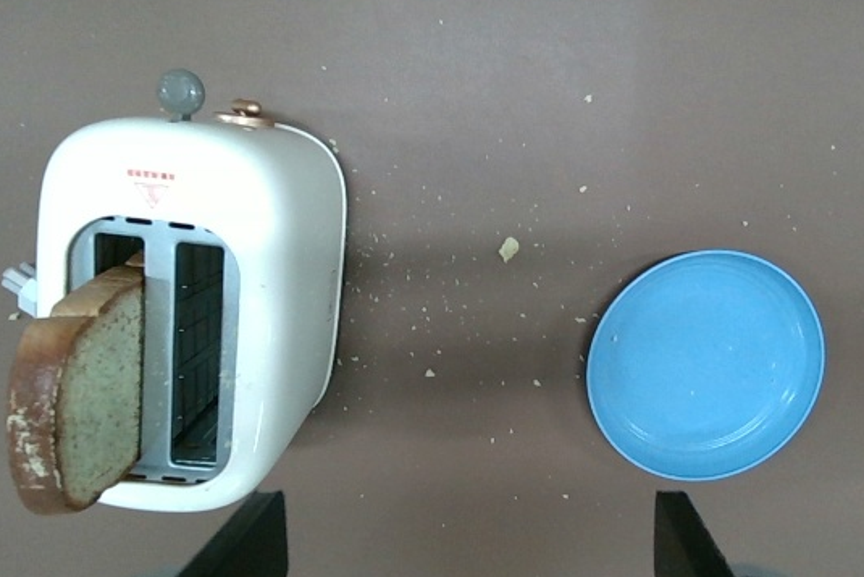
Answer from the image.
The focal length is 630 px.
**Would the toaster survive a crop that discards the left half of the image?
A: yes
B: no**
B

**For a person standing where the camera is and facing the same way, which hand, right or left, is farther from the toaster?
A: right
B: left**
A

